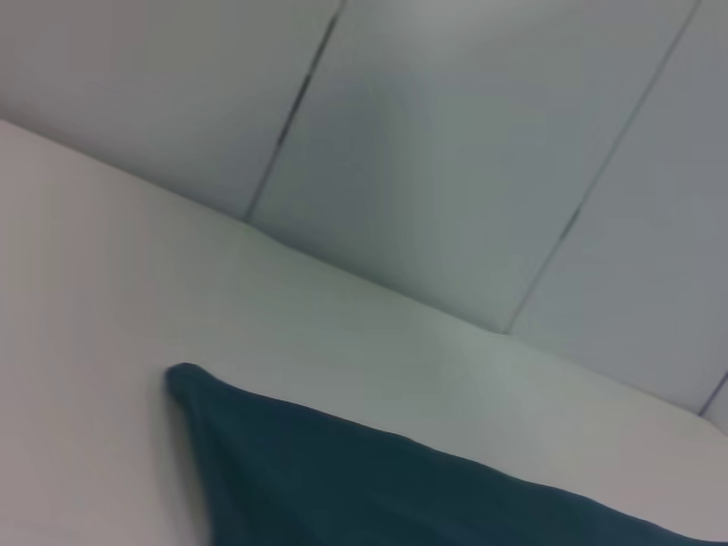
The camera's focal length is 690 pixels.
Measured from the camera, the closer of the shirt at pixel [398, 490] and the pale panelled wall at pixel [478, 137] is the shirt.
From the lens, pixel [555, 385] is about 85.0 centimeters away.
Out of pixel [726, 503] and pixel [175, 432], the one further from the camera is pixel [726, 503].
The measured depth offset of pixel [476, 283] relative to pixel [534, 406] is 18.9 centimeters.
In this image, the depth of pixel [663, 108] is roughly 87.9 centimeters.
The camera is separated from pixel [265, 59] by 77.6 centimeters.
